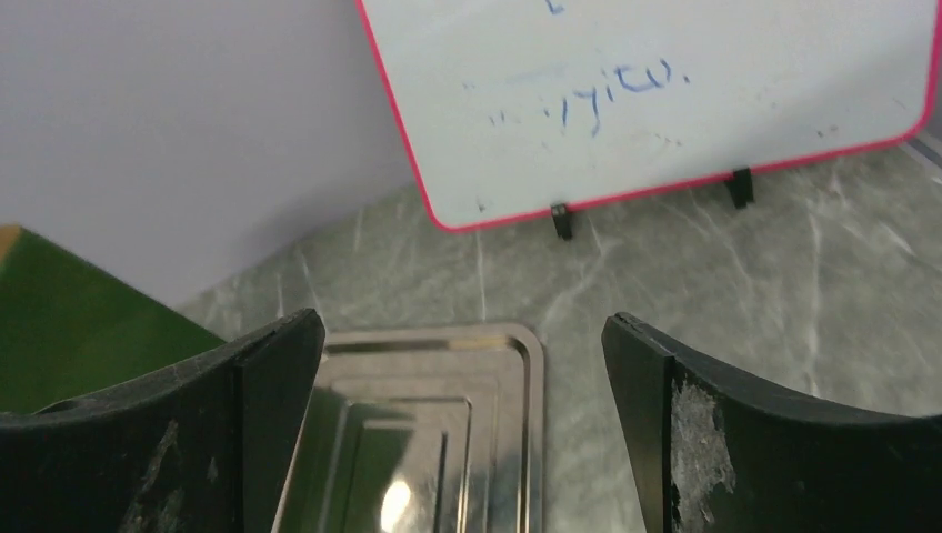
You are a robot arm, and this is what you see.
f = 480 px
Please report the distance between the fingertips and the metal tray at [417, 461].
=> 301 millimeters
